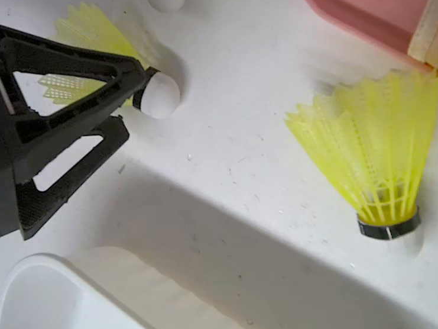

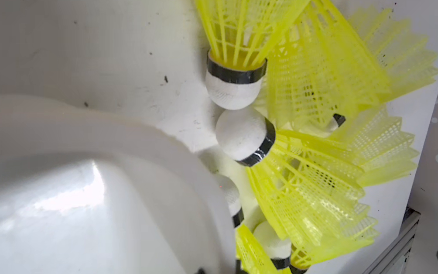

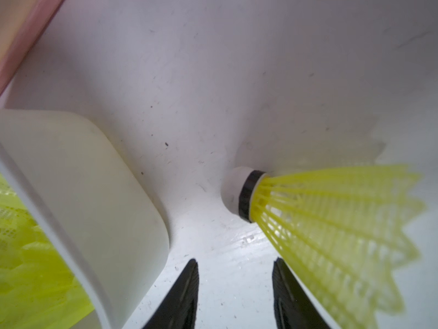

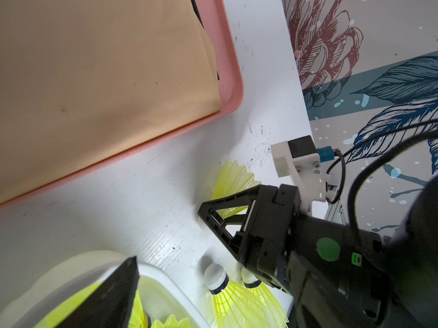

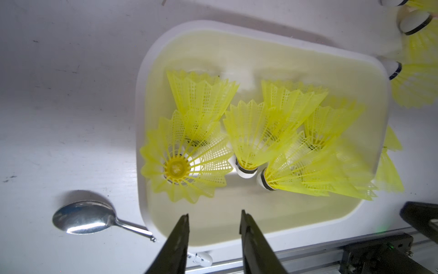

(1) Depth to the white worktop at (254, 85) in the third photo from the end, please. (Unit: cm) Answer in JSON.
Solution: {"result_cm": 9.8}
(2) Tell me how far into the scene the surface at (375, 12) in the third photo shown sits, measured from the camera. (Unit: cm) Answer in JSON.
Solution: {"result_cm": 7.2}
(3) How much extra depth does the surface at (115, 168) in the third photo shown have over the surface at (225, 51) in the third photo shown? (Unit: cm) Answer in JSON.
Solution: {"result_cm": 3.3}
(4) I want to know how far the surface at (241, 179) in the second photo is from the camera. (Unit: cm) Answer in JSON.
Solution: {"result_cm": 18.1}
